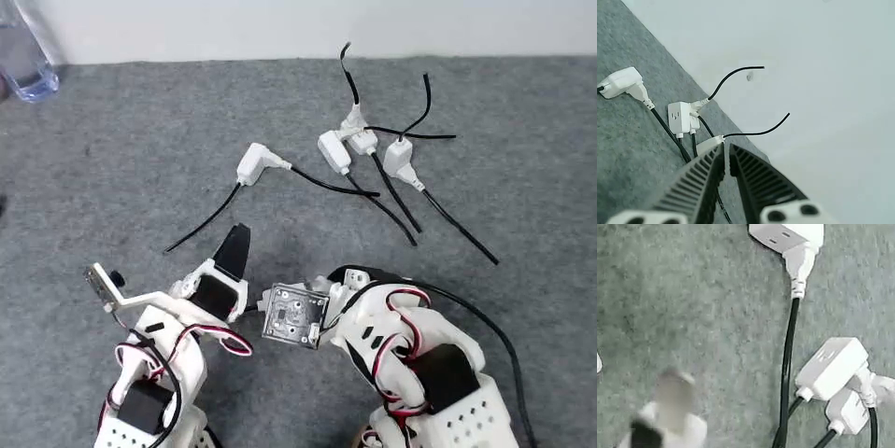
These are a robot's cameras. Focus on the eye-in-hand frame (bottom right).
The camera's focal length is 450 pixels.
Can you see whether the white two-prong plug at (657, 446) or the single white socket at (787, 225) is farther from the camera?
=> The single white socket.
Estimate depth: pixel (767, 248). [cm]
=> 33.3 centimetres.
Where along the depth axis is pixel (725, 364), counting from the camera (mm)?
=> 295 millimetres.
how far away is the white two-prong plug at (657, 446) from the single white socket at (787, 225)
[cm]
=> 22.8 centimetres.
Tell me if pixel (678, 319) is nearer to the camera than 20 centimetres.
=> No.
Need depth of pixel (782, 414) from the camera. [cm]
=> 30.3 centimetres.
